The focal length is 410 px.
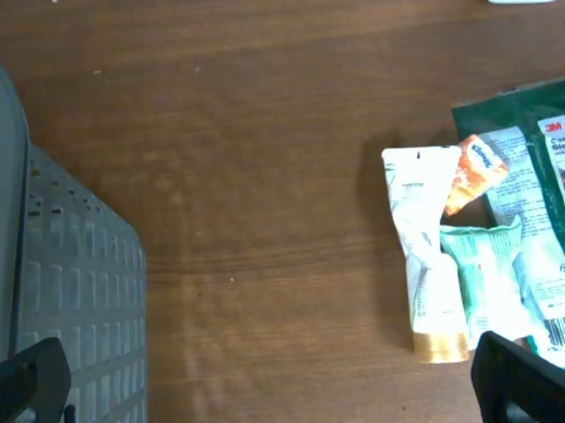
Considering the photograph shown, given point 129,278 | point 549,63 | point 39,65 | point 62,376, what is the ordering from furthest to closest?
point 39,65 > point 549,63 > point 129,278 > point 62,376

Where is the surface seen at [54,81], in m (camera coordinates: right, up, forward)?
(-0.284, 0.163, 0.503)

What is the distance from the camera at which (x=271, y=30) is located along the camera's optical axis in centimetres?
49.9

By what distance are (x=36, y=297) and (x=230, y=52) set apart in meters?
0.378

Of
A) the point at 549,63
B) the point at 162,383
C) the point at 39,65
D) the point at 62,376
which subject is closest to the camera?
the point at 62,376

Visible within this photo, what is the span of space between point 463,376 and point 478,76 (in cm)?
32.6

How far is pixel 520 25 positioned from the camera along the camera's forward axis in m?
0.479

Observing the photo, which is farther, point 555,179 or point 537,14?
point 537,14

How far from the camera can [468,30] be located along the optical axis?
482 millimetres

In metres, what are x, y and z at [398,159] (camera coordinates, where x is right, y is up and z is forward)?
(0.119, 0.053, 0.425)

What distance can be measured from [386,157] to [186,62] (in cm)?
26.6

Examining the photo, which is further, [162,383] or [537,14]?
[537,14]

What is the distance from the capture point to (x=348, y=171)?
0.454 metres

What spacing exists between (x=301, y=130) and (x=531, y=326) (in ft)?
1.013

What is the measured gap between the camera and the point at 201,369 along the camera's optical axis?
41.9 centimetres

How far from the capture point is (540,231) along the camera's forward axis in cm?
40.9

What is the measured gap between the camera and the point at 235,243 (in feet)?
1.459

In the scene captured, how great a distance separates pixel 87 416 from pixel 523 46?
559 mm

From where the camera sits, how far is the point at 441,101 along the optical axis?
0.465 metres

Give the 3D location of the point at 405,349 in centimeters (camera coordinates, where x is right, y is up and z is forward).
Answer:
(12.2, -13.8, 41.1)

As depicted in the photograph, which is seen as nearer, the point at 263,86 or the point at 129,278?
the point at 129,278

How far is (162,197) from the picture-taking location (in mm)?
461

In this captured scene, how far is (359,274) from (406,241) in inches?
2.45
